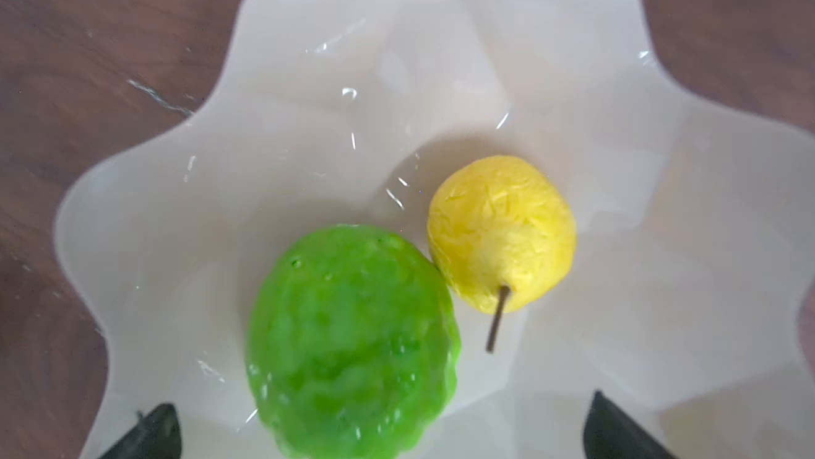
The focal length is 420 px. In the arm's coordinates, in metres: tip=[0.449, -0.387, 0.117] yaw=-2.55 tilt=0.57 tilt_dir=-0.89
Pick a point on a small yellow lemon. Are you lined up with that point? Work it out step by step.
Small yellow lemon: at (502, 233)
Spot straight below the gripper: (386, 381)
Offset right in the image ≈ 0.038 m
Offset up in the image ≈ 0.040 m
Image right, in the arm's axes = (cos(yaw), sin(yaw)) = (cos(-2.55), sin(-2.55)) = (-0.830, -0.558)
Image up, in the arm's axes = (-sin(yaw), cos(yaw)) = (0.558, -0.830)
Move = offset right × image right + offset up × image up = 0.038 × (-0.830, -0.558) + 0.040 × (0.558, -0.830) = (-0.009, -0.054) m
Target = tip + move = (0.449, -0.387) + (-0.009, -0.054) = (0.440, -0.441) m
Length of the move = √((-0.009)² + (-0.054)²) = 0.055 m
Lined up (within 0.02 m)? 0.055 ≥ 0.02, so no
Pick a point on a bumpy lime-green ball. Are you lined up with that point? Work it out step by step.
Bumpy lime-green ball: at (354, 349)
Spot straight below the gripper: (386, 381)
Offset right in the image ≈ -0.010 m
Offset up in the image ≈ 0.009 m
Image right, in the arm's axes = (cos(yaw), sin(yaw)) = (cos(-2.55), sin(-2.55)) = (-0.830, -0.558)
Image up, in the arm's axes = (-sin(yaw), cos(yaw)) = (0.558, -0.830)
Move = offset right × image right + offset up × image up = -0.010 × (-0.830, -0.558) + 0.009 × (0.558, -0.830) = (0.013, -0.002) m
Target = tip + move = (0.449, -0.387) + (0.013, -0.002) = (0.462, -0.389) m
Length of the move = √(0.013² + (-0.002)²) = 0.013 m
Lined up (within 0.02 m)? 0.013 < 0.02, so yes
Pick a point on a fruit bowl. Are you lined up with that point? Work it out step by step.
Fruit bowl: at (733, 155)
Spot straight below the gripper: (386, 381)
Offset right in the image ≈ 0.113 m
Offset up in the image ≈ 0.063 m
Image right, in the arm's axes = (cos(yaw), sin(yaw)) = (cos(-2.55), sin(-2.55)) = (-0.830, -0.558)
Image up, in the arm's axes = (-sin(yaw), cos(yaw)) = (0.558, -0.830)
Move = offset right × image right + offset up × image up = 0.113 × (-0.830, -0.558) + 0.063 × (0.558, -0.830) = (-0.059, -0.115) m
Target = tip + move = (0.449, -0.387) + (-0.059, -0.115) = (0.390, -0.502) m
Length of the move = √((-0.059)² + (-0.115)²) = 0.129 m
Lined up (within 0.02 m)? 0.129 ≥ 0.02, so no
